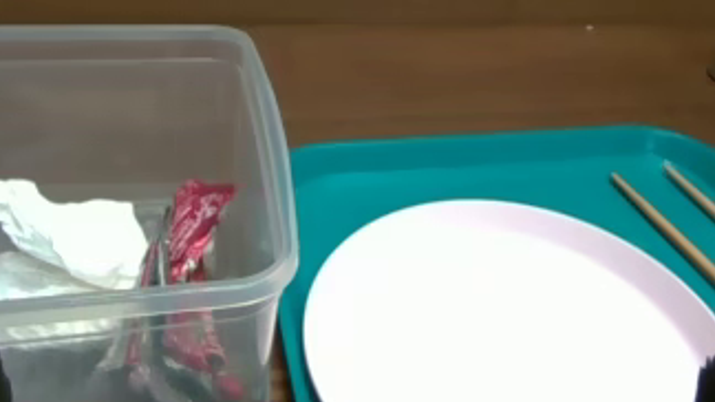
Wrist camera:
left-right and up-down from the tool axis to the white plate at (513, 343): right: 7.0 centimetres, down: 15.3 centimetres
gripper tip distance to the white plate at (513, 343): 24.1 centimetres
